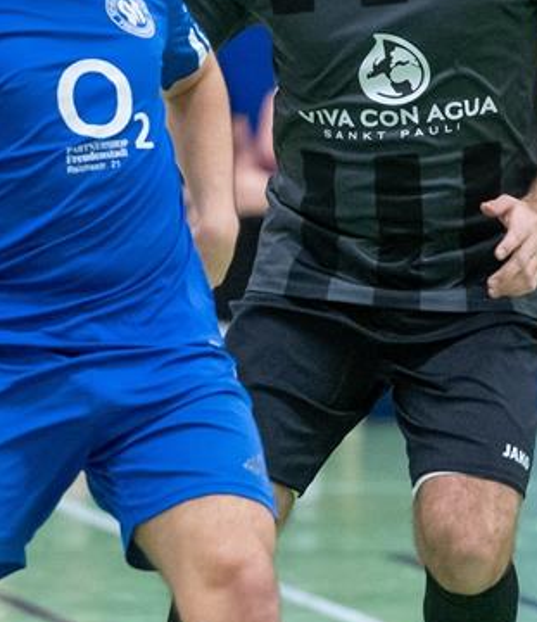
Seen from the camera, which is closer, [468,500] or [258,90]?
[468,500]

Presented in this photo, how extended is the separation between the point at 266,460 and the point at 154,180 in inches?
38.2

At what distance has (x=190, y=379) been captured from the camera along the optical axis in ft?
30.2

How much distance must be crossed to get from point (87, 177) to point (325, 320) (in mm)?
1341

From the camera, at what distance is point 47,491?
359 inches

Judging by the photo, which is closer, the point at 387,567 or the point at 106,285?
the point at 106,285

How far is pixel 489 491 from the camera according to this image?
9951 millimetres

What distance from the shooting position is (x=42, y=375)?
356 inches

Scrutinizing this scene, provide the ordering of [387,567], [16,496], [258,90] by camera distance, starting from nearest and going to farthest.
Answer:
[16,496]
[387,567]
[258,90]

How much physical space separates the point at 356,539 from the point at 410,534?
194 millimetres

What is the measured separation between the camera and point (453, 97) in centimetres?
1038

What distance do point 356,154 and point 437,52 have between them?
0.26 metres

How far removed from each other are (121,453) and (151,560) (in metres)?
0.19

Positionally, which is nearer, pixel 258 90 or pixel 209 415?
pixel 209 415

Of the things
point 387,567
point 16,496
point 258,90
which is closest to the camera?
point 16,496

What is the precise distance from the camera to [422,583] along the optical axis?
55.8ft

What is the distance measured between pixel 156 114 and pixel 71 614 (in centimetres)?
663

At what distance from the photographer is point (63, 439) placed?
9.07 m

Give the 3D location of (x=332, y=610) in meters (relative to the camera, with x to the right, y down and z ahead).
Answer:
(0.18, 0.83, 16.09)

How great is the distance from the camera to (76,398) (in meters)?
9.03

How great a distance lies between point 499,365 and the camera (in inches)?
405

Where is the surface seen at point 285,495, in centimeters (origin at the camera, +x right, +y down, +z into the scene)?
(3, 33, 1022)

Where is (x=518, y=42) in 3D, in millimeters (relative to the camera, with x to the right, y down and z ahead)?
(452, -485, 10449)
